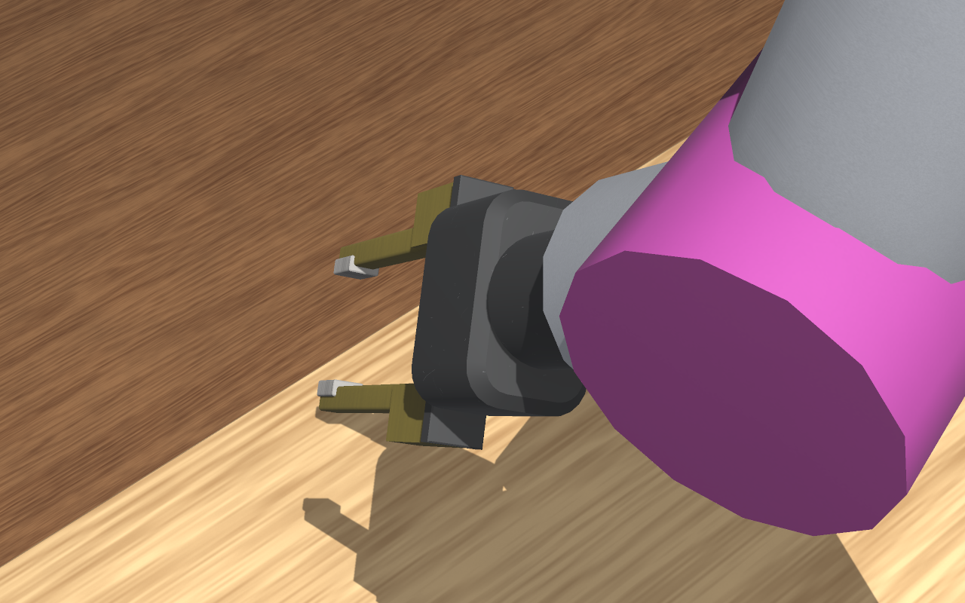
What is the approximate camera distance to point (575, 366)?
0.32 metres

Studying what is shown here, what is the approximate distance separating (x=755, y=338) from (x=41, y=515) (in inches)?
55.33

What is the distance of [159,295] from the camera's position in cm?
174.0

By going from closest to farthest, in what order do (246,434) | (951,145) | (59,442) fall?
(951,145) < (246,434) < (59,442)

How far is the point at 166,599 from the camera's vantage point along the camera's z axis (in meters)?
0.75

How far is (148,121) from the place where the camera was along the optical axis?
1.94 metres

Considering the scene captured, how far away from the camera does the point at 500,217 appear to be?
0.42m

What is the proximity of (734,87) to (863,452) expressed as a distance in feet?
0.30

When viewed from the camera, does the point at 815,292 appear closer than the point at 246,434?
Yes

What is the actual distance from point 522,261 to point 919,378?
0.492 feet

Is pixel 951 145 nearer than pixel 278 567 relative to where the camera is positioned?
Yes

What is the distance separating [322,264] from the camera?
5.772 feet

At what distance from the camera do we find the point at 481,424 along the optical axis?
0.46 meters

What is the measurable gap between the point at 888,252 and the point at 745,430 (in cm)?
5.0

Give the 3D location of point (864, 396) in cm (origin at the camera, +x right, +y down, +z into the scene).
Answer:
(7.1, 1.8, 26.5)

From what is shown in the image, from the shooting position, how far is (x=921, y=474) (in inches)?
30.38

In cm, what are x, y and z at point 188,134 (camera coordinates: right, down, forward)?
(-39.7, -22.5, 191.5)

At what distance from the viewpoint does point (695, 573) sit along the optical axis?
0.74m

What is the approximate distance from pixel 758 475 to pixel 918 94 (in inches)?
3.76

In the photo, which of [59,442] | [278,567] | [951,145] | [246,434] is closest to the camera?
[951,145]

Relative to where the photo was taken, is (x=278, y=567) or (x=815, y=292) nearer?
(x=815, y=292)

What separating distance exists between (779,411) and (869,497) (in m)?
0.03

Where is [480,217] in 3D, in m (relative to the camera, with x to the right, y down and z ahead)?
(-0.001, -0.025, 0.423)
